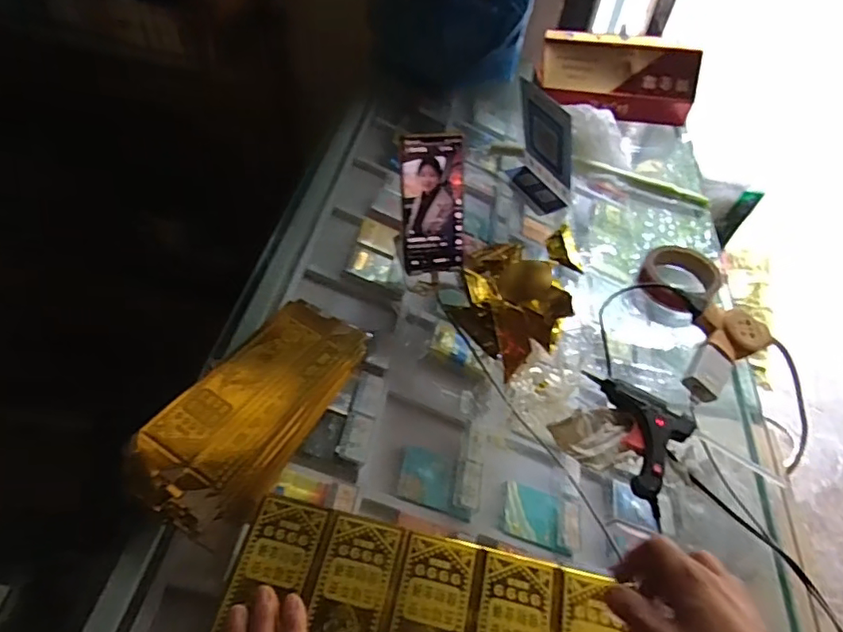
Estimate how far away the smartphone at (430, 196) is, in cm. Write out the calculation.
Edge pixels: (431, 133), (430, 272)
Actual size across the view ≈ 16.6 cm
Apparent size = √((431 − 430)² + (272 − 133)²) = 139 px
Focal length ≈ 570 px
Distance = focal length × actual size ÷ apparent size = 570 × 16.6 ÷ 139 = 68.1 cm
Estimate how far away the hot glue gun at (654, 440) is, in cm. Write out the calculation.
Edge pixels: (582, 371), (691, 435)
Actual size across the view ≈ 13.1 cm
Apparent size = √((691 − 582)² + (435 − 371)²) = 126 px
Distance = focal length × actual size ÷ apparent size = 570 × 13.1 ÷ 126 = 59.3 cm
